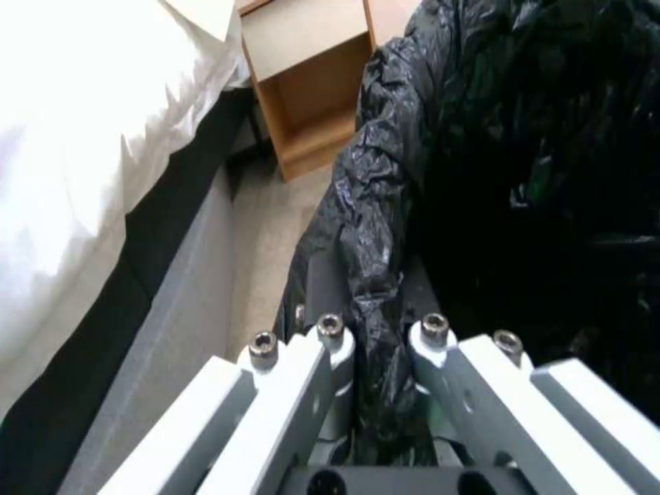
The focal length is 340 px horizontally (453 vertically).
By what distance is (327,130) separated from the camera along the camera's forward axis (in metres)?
1.17

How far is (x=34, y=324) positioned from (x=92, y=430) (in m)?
0.14

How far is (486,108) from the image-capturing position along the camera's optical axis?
147 millimetres

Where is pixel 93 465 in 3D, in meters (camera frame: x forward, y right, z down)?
(0.369, -0.264, 0.185)

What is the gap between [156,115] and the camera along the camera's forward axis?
52.6 cm

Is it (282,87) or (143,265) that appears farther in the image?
(282,87)

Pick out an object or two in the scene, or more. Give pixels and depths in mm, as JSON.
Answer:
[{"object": "crinkly black bag", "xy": [482, 137], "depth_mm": 154}]

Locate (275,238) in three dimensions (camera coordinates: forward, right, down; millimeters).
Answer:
(948, -154, -15)

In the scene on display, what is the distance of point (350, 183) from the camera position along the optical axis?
112mm

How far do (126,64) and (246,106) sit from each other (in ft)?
2.47

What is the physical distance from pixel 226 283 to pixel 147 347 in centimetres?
29.3

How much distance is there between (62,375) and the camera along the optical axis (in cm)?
36.0

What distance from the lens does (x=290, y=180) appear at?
3.846ft

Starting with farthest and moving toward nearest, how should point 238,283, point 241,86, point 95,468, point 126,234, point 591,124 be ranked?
point 241,86 → point 238,283 → point 126,234 → point 95,468 → point 591,124

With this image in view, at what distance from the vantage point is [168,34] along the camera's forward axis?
0.66 metres

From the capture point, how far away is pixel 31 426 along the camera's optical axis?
12.64 inches

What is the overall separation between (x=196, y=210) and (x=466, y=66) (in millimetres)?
698

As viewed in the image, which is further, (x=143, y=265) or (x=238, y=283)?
(x=238, y=283)
